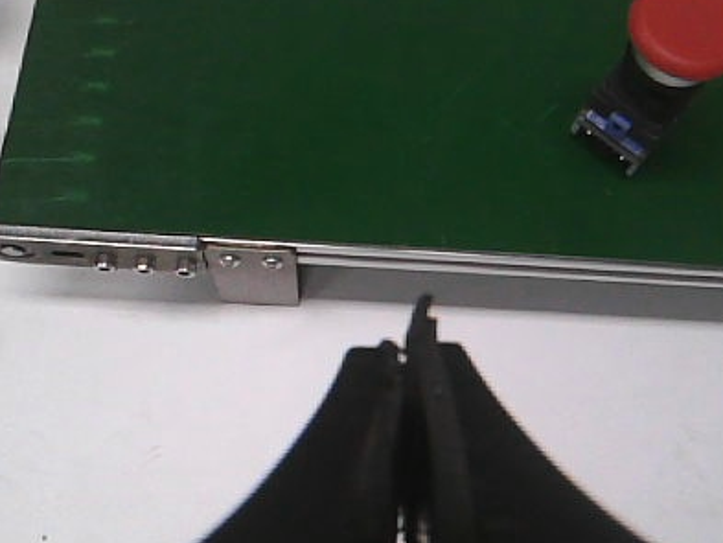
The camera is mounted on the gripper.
How do the surface at <591, 538> and the surface at <580, 126> compare, which is closer to the camera?
Answer:
The surface at <591, 538>
So how far away from us is the surface at <232, 439> in this picture?
Answer:
37.6 cm
i need the depth for the surface at <495, 172>
Answer:
33.9 cm
